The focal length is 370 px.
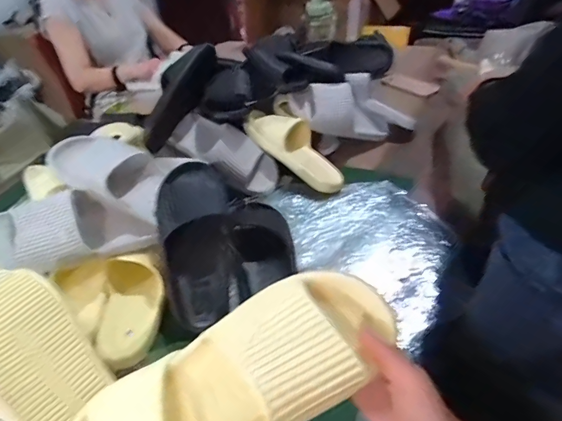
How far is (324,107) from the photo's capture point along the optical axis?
830 mm

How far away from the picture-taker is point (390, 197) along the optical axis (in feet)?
2.30

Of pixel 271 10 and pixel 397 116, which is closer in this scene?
pixel 397 116

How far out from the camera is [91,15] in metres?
1.26

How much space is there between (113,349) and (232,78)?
515 millimetres

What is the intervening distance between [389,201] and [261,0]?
121.6 cm

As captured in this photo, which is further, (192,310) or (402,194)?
(402,194)

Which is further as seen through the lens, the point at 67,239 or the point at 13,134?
the point at 13,134

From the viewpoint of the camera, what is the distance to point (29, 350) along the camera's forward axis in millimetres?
387

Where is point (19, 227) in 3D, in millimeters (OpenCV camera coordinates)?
(-377, 25, 514)

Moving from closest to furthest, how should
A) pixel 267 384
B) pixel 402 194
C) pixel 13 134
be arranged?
pixel 267 384
pixel 402 194
pixel 13 134

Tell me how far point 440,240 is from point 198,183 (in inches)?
15.43

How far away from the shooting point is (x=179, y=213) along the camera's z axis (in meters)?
0.53

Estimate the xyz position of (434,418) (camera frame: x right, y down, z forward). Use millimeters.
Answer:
(110, 150, 273)

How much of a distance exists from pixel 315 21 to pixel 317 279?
1.11 meters

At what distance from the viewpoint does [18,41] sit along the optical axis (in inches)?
86.59

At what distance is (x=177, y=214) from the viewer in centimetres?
53.0

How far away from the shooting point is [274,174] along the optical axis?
764 millimetres

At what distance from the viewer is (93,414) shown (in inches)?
12.72

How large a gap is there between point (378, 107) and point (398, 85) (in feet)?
1.06

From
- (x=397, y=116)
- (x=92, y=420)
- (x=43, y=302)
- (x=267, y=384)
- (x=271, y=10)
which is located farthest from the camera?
(x=271, y=10)

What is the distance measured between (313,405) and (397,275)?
34.6cm

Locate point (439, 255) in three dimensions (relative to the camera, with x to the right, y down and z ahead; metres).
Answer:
(0.241, 0.068, 0.579)
